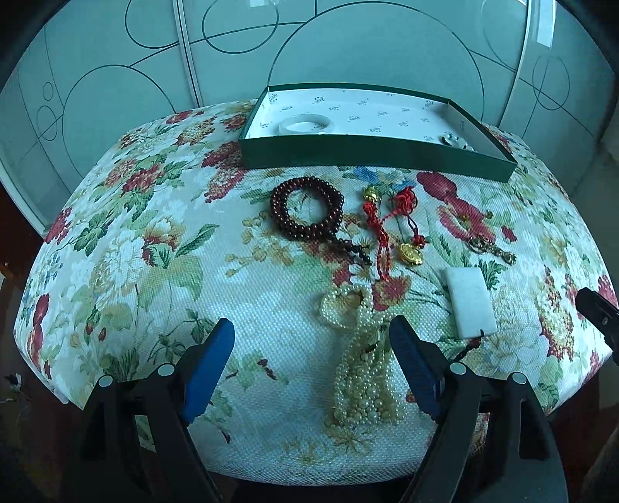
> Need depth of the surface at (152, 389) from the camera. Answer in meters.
In this image, the depth of the surface at (152, 389) is roughly 0.058 m.
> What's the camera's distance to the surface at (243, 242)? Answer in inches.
Relative to the camera, the surface at (243, 242) sits at a depth of 6.9 in.
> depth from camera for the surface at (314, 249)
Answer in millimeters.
The surface at (314, 249) has a depth from the camera of 169 mm.
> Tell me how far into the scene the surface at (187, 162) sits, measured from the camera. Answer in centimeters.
The depth of the surface at (187, 162) is 24.5 cm.
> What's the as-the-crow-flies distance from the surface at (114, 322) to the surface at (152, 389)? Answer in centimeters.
The surface at (114, 322) and the surface at (152, 389) sit about 12.9 cm from each other.
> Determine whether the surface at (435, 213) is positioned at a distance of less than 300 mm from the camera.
yes
